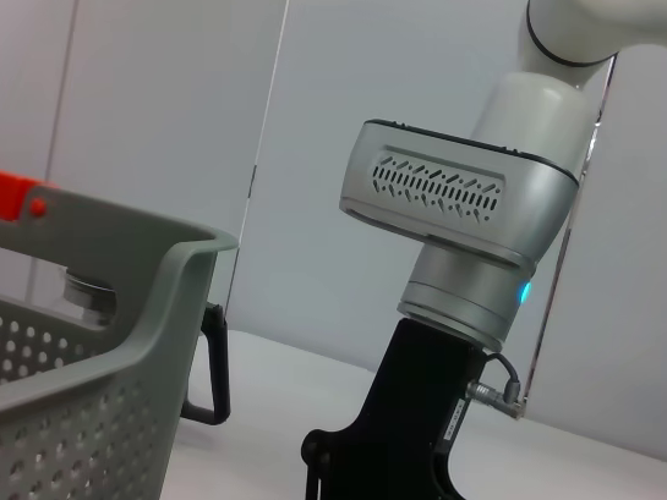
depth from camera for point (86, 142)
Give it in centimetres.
approximately 62 centimetres

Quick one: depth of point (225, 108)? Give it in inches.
approximately 33 inches

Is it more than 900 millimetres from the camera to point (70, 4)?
no

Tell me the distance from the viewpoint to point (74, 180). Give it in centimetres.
approximately 61 centimetres

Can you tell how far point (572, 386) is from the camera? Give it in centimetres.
approximately 83 centimetres

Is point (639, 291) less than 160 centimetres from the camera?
yes

